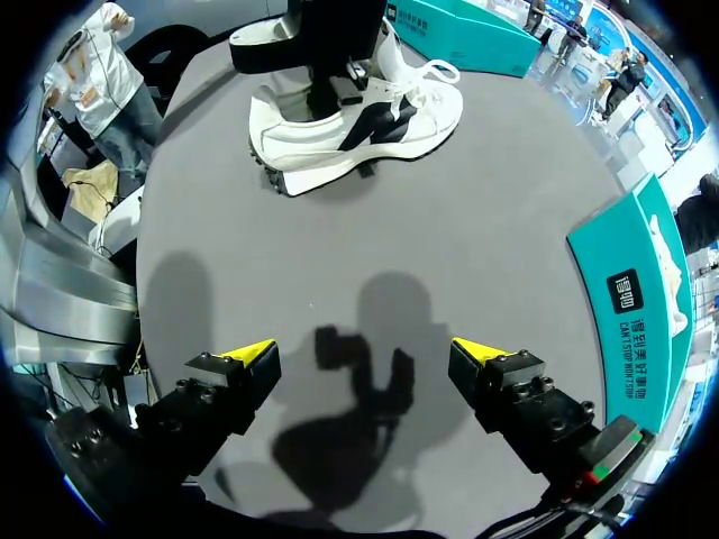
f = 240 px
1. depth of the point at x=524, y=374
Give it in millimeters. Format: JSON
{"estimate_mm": 62}
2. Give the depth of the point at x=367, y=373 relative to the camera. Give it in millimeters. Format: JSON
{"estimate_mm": 209}
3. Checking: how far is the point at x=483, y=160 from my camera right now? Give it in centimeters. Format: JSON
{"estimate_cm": 29.0}
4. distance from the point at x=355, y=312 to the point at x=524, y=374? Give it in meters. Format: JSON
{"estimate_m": 0.177}
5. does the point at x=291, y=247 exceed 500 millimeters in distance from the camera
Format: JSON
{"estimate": false}
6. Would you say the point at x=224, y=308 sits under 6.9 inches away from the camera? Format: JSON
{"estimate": false}
